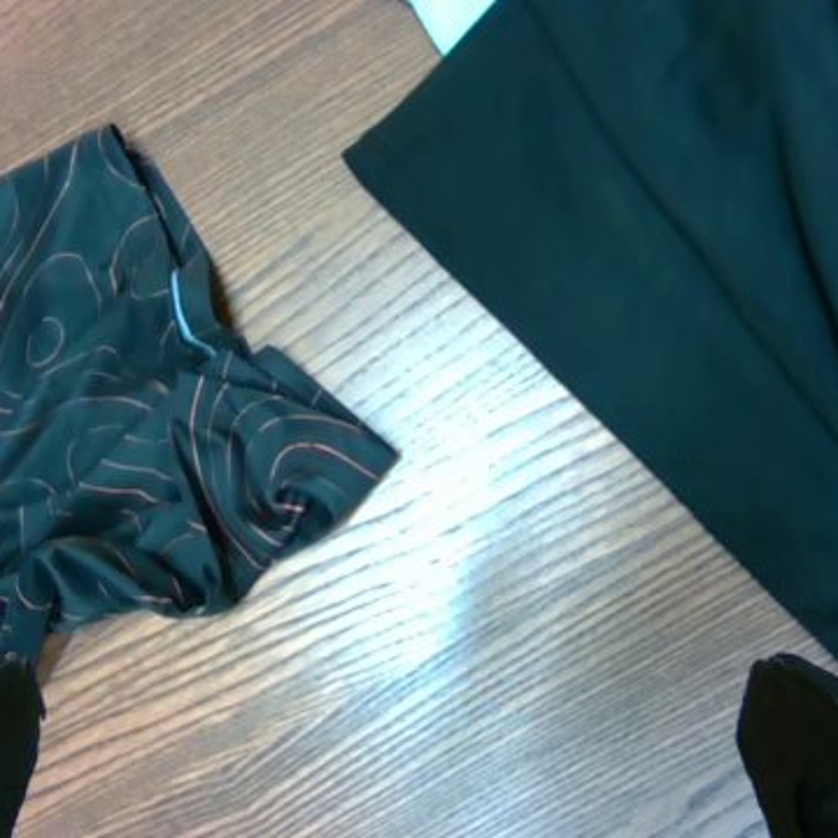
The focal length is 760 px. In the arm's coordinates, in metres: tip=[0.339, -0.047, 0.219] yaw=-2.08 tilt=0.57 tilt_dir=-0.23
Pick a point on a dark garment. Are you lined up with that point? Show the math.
Dark garment: pixel (780, 206)
Where the gripper would land: (486, 561)
Gap right in the picture ≈ 0.115 m
Gap up in the picture ≈ 0.138 m
Picture right, in the arm's axes = (cos(yaw), sin(yaw)) = (cos(-2.08), sin(-2.08)) = (-0.487, -0.873)
Picture up, in the arm's axes = (-sin(yaw), cos(yaw)) = (0.873, -0.487)
Move = gap right * picture right + gap up * picture up = 0.115 * (-0.487, -0.873) + 0.138 * (0.873, -0.487) = (0.064, -0.168) m
Goal = tip + move = (0.339, -0.047) + (0.064, -0.168) = (0.403, -0.215) m
Length of the move = sqrt(0.064^2 + (-0.168)^2) = 0.180 m
Lined up (within 0.02 m)? 0.180 >= 0.02, so no
